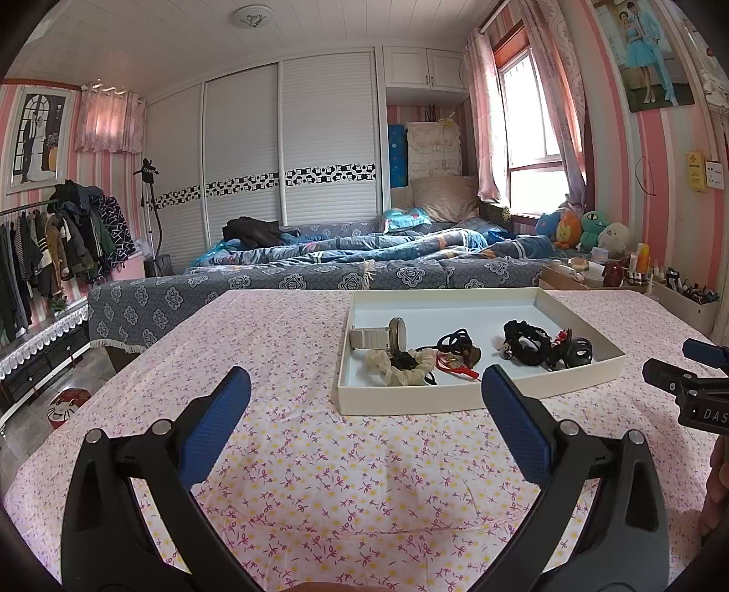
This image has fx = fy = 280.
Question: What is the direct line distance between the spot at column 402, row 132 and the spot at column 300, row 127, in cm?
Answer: Somewhere around 105.0 cm.

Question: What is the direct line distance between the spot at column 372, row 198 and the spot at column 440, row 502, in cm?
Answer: Somewhere around 270.2 cm.

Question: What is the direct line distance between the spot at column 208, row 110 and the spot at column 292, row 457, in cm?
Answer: Somewhere around 343.6 cm.

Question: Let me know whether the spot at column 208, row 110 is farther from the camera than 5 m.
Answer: No.

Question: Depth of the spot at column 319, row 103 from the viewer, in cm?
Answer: 232.5 cm.

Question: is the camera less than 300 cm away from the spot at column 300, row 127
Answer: Yes.

